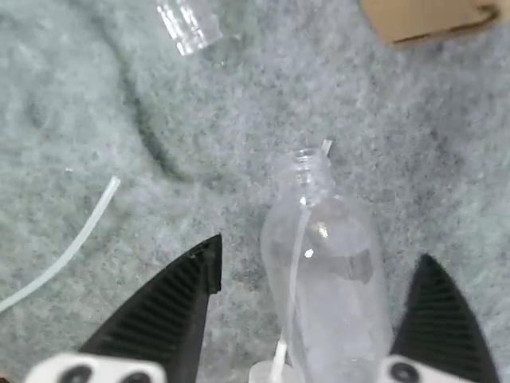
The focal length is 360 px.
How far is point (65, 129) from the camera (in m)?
0.129
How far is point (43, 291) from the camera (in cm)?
14.7
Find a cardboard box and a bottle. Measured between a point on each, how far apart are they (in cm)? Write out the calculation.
Cardboard box: pixel (402, 21), depth ≈ 11.1 cm
Bottle: pixel (319, 249), depth ≈ 14.7 cm
Offset in the image plane ≈ 7.8 cm
Depth offset = 14.7 − 11.1 = 3.6 cm
Straight-line distance = √(offset in the image plane² + depth offset²) = √(7.8² + 3.6²) = 8.6 cm
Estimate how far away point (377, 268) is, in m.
0.160
